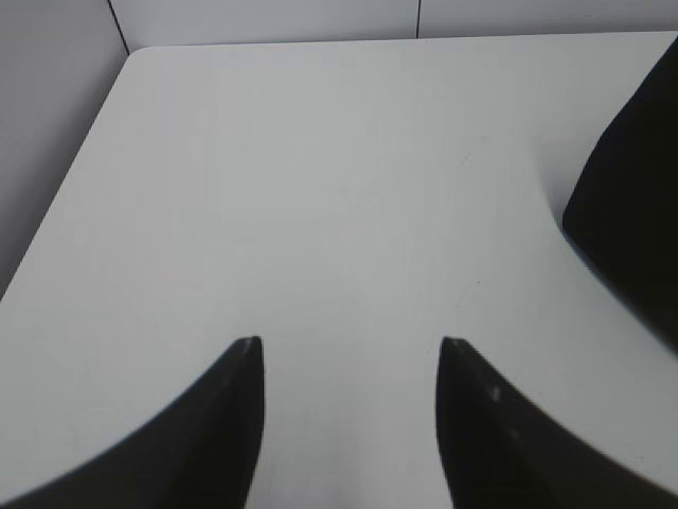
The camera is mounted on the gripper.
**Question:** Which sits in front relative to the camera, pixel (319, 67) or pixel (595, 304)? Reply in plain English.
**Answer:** Comparing pixel (319, 67) and pixel (595, 304), the smaller distance from the camera belongs to pixel (595, 304).

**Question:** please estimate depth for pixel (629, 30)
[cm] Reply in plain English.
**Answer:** The distance between the lens and pixel (629, 30) is 73.7 cm.

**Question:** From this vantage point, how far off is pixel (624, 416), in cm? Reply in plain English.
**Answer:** Pixel (624, 416) is at a depth of 35.7 cm.

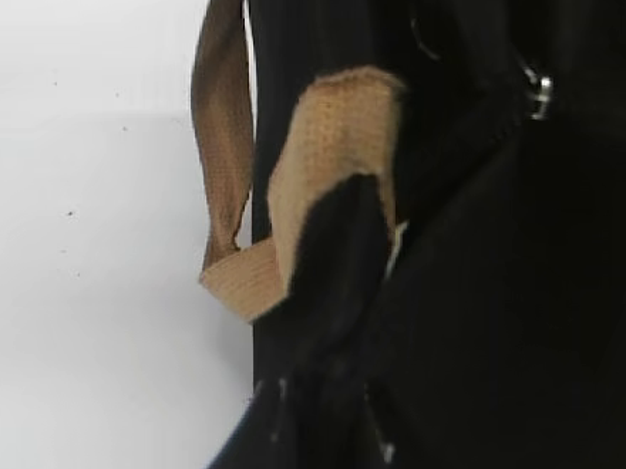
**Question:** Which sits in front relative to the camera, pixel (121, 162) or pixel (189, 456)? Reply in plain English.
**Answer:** Comparing pixel (121, 162) and pixel (189, 456), the smaller distance from the camera belongs to pixel (189, 456).

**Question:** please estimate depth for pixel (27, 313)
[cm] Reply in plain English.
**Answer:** The distance between the lens and pixel (27, 313) is 34.2 cm.

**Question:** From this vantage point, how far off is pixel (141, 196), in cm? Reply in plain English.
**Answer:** Pixel (141, 196) is at a depth of 37.0 cm.

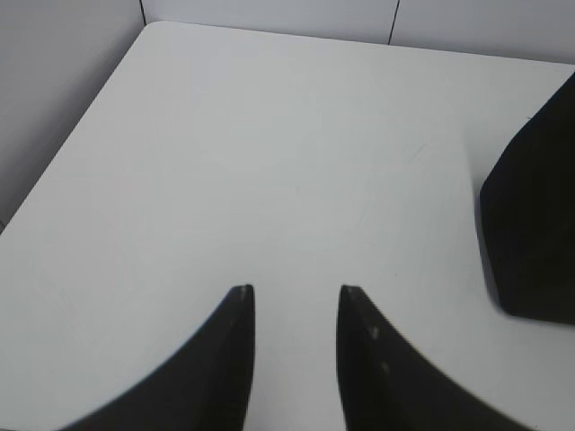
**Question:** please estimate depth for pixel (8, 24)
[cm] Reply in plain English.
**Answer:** The distance between the lens and pixel (8, 24) is 45.2 cm.

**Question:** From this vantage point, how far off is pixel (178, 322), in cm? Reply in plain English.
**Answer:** Pixel (178, 322) is at a depth of 37.7 cm.

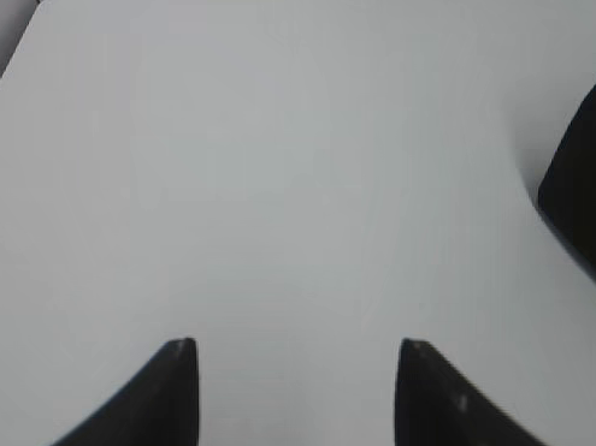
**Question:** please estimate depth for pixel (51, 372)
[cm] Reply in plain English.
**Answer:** The distance between the lens and pixel (51, 372) is 38.6 cm.

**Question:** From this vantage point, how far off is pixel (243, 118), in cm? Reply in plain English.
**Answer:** Pixel (243, 118) is at a depth of 55.1 cm.

